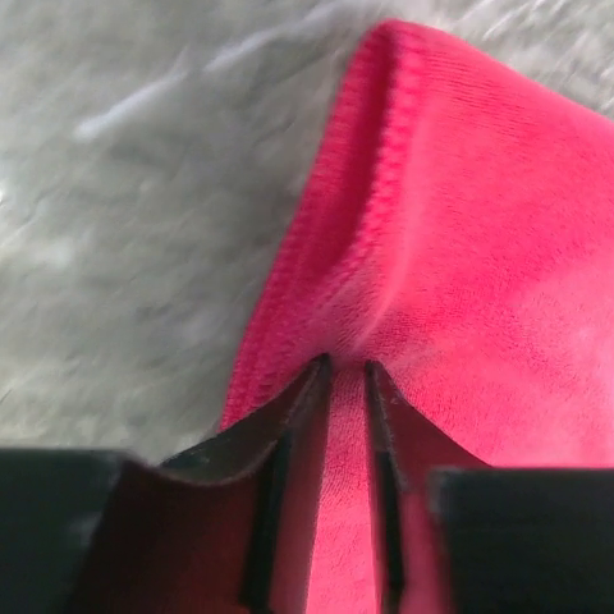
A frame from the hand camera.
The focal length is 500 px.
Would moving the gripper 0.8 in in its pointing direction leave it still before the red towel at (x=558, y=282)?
Yes.

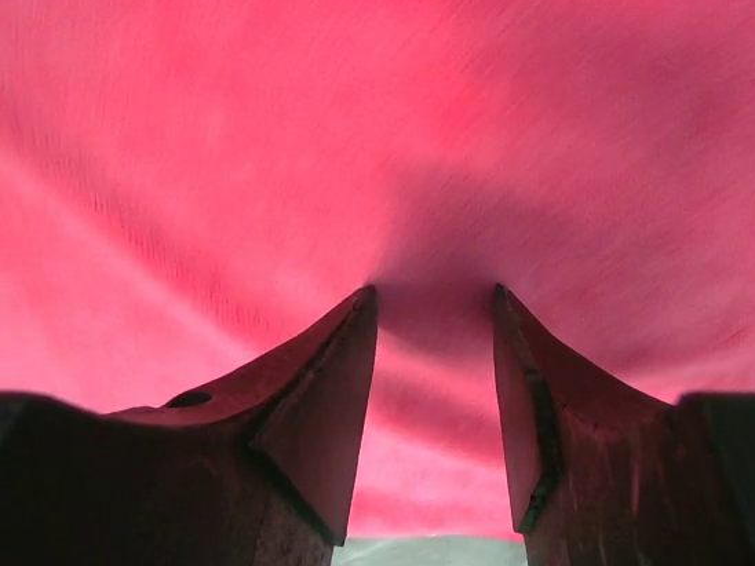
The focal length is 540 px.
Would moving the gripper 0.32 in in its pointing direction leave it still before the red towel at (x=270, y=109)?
Yes.

